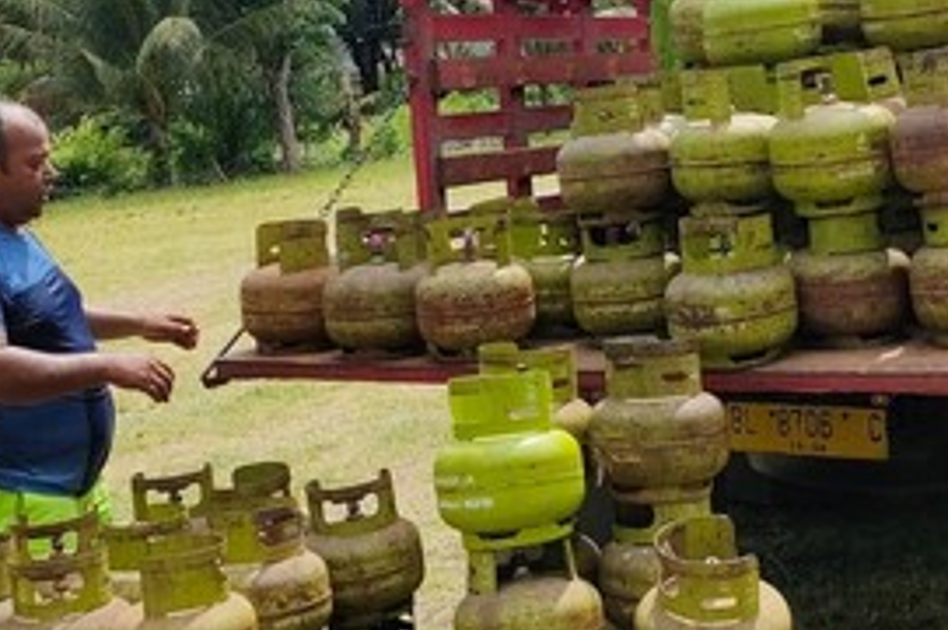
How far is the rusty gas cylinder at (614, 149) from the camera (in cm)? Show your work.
Endpoints: (623, 80), (623, 217)
Real size ~ 31.5 cm
Size in the image = 217 - 80 = 137 px
Focal length ~ 1550 px
Depth = focal length * real size / size in the image = 1550 * 31.5 / 137 = 356.4 cm
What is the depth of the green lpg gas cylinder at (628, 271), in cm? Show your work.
Endpoints: (623, 219), (623, 337)
Real size ~ 27.5 cm
Size in the image = 337 - 219 = 118 px
Depth = focal length * real size / size in the image = 1550 * 27.5 / 118 = 361.2 cm
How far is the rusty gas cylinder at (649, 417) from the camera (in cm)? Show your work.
Endpoints: (649, 337), (649, 496)
Real size ~ 31.6 cm
Size in the image = 496 - 337 = 159 px
Depth = focal length * real size / size in the image = 1550 * 31.6 / 159 = 308.1 cm
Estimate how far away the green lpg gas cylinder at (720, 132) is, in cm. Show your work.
Endpoints: (717, 70), (717, 207)
Real size ~ 30.4 cm
Size in the image = 207 - 70 = 137 px
Depth = focal length * real size / size in the image = 1550 * 30.4 / 137 = 343.9 cm
